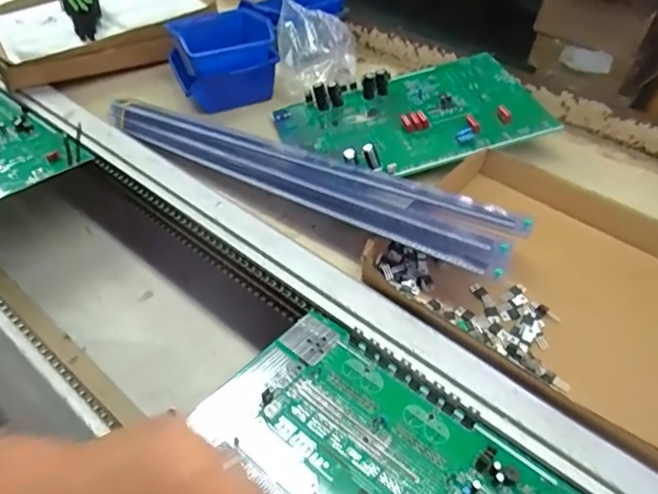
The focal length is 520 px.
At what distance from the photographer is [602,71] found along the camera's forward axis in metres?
2.373

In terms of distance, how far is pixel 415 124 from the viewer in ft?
2.087

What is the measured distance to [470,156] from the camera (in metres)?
0.598

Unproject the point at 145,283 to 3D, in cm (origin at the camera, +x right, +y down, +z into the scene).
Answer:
(-22.3, 4.4, 62.4)

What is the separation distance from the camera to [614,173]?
64.1 centimetres

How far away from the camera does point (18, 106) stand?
72.3 centimetres

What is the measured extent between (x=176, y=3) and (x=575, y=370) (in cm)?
84.6

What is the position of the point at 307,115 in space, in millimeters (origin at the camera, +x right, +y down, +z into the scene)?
(-28, -174, 690)

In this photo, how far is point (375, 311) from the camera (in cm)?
45.9

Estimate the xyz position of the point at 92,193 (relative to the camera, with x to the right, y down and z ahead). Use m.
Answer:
(-0.359, -0.081, 0.777)

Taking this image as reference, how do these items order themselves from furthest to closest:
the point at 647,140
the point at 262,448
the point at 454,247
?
1. the point at 647,140
2. the point at 454,247
3. the point at 262,448

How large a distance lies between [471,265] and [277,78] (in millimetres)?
438

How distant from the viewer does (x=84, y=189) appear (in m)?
0.767

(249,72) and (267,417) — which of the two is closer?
(267,417)

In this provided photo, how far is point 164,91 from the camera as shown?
844 mm

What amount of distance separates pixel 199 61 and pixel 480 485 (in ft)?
1.854

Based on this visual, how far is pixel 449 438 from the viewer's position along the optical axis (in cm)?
38.6

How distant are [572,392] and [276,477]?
0.245m

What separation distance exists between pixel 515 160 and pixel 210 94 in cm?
40.2

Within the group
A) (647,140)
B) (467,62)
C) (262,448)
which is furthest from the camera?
(467,62)

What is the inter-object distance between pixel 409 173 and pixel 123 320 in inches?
14.55

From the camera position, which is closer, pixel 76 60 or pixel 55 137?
pixel 55 137

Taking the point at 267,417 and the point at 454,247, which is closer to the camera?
the point at 267,417
